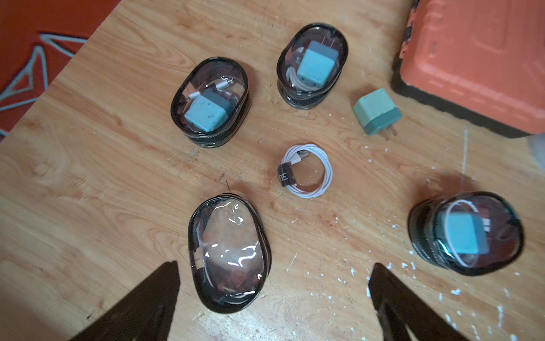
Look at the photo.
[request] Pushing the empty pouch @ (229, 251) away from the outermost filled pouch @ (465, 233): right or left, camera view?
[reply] left
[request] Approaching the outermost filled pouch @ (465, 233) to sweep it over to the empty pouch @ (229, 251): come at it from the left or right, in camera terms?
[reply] right
